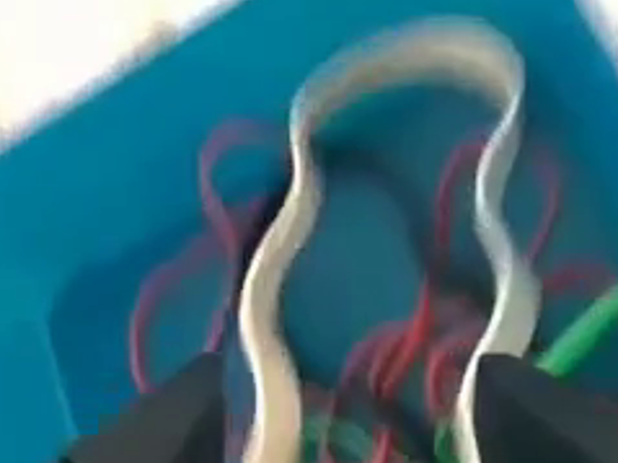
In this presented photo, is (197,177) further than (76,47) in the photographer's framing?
No

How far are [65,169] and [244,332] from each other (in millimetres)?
65

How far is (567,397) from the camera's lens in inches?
3.54

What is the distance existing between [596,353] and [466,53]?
0.258ft

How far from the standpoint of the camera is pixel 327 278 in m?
0.230

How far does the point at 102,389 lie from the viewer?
0.249 metres

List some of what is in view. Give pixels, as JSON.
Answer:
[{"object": "tan band", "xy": [381, 332]}]

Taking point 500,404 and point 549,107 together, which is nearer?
point 500,404

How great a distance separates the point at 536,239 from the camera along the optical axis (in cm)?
21.1

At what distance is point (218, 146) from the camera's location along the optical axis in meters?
0.227

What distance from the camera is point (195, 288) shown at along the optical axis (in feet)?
0.801

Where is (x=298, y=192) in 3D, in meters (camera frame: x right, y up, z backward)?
(-0.003, 0.010, -0.211)

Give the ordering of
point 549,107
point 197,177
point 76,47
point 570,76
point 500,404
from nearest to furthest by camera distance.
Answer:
point 500,404 < point 570,76 < point 549,107 < point 197,177 < point 76,47

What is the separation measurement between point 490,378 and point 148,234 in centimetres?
16.8

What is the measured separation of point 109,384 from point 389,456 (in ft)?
0.301

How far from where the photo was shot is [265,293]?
0.208 m

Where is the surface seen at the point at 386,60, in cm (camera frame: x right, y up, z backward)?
(1.9, 4.3, -21.5)

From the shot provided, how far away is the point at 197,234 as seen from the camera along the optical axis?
0.811ft
